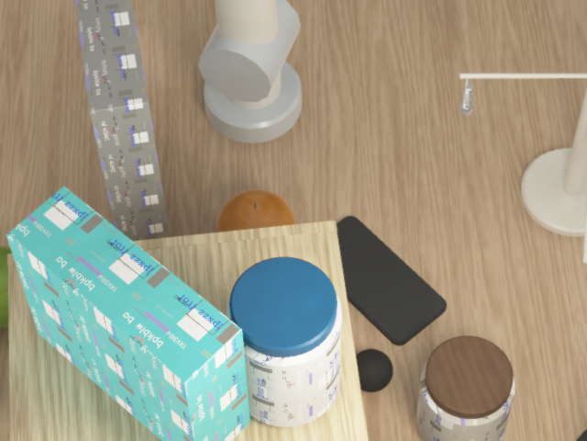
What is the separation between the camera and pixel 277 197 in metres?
1.54

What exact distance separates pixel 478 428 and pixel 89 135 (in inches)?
22.27

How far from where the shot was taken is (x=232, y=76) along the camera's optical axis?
1.58 metres

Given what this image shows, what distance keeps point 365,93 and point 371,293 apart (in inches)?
10.45

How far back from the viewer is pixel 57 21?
1758mm

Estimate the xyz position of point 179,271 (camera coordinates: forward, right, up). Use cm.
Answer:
(131.2, -10.0, -4.5)

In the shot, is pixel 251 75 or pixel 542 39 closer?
pixel 251 75

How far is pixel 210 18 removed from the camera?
5.764 feet

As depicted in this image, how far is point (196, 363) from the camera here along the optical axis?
108.5cm

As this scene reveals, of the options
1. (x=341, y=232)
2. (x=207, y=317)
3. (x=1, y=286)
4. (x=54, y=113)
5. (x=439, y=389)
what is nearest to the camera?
(x=207, y=317)

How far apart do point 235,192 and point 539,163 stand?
33.1 cm

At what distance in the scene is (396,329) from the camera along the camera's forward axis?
152.0cm

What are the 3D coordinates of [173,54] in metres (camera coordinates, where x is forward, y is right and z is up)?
(1.728, -0.138, 0.191)

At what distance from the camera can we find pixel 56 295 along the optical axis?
116.1 cm

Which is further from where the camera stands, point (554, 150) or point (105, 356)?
point (554, 150)

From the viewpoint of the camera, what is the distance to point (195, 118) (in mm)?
1679

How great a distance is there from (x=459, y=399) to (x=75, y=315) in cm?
39.2

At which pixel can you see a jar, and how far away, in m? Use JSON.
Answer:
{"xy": [465, 391], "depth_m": 1.374}
